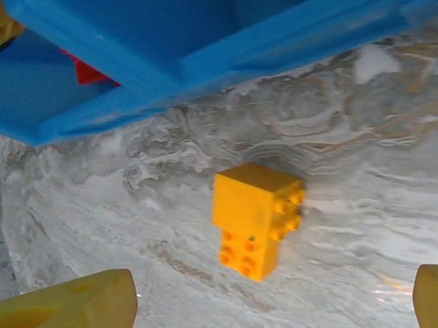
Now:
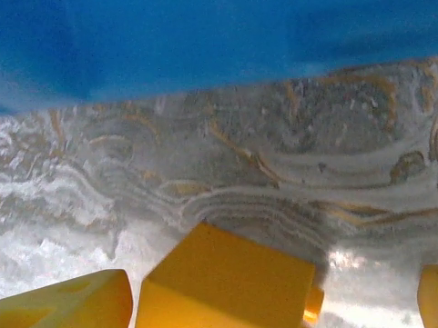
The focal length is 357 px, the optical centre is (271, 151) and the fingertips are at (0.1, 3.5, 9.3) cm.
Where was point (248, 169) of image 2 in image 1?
[267, 131]
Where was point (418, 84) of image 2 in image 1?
[333, 79]
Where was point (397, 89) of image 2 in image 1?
[324, 82]
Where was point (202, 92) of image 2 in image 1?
[245, 96]
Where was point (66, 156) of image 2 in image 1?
[190, 137]
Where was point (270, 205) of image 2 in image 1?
[279, 149]
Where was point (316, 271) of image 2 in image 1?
[302, 182]
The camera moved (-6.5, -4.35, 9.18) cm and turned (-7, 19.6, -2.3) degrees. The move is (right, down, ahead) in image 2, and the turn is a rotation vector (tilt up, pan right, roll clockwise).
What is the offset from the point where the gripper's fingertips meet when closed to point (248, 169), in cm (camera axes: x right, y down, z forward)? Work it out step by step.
Same point in image 1: (267, 131)
Lens distortion: small
Without the rotation = (267, 131) rotated by (7, -19.6, 2.3) degrees = (140, 81)
Parallax in x = 140 − 248 = -108 px
Pixels from centre = 140 − 271 = -131 px
Depth = (focal length × move right − pixels from centre × move ahead) / parallax = (357 × (-6.5) − (-131) × 9.18) / (-108) = (-2320.5 − (-1202.58)) / (-108) = -1117.92 / (-108) = 10.4 cm
Right of the camera = (x − centre x) × depth / focal length = (248 − 271) × 10.4 / 357 = -0.7 cm
Down from the camera = (y − centre y) × depth / focal length = (169 − 151) × 10.4 / 357 = 0.5 cm
From the fingertips = (right, down, depth) − fingertips = (-0.7, 0.5, 10.4) − (0.1, 3.5, 9.3) = (-0.8, -3.0, 1.1) cm
Between the fingers? no
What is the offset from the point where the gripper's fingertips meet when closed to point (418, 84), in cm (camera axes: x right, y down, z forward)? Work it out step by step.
Same point in image 1: (333, 79)
Lens distortion: small
Without the rotation = (333, 79) rotated by (7, -19.6, 2.3) degrees = (213, 32)
Parallax in x = 213 − 418 = -205 px
Pixels from centre = 213 − 271 = -58 px
Depth = (focal length × move right − pixels from centre × move ahead) / parallax = (357 × (-6.5) − (-58) × 9.18) / (-205) = (-2320.5 − (-532.44)) / (-205) = -1788.06 / (-205) = 8.7 cm
Right of the camera = (x − centre x) × depth / focal length = (418 − 271) × 8.7 / 357 = 3.6 cm
Down from the camera = (y − centre y) × depth / focal length = (84 − 151) × 8.7 / 357 = -1.6 cm
From the fingertips = (right, down, depth) − fingertips = (3.6, -1.6, 8.7) − (0.1, 3.5, 9.3) = (3.5, -5.1, -0.6) cm
Between the fingers? no
